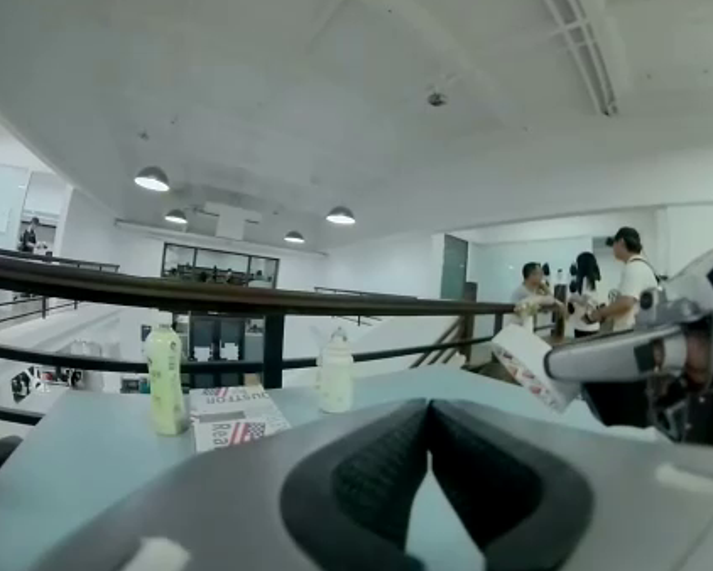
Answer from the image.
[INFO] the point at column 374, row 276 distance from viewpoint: 5.7 meters.
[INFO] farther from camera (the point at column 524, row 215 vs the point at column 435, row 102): The point at column 524, row 215.
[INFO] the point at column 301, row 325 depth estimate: 7.6 meters.
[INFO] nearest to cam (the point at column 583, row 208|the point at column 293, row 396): The point at column 293, row 396.
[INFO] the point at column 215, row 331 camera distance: 7.7 meters.
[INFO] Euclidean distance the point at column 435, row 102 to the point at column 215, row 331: 8.2 meters.
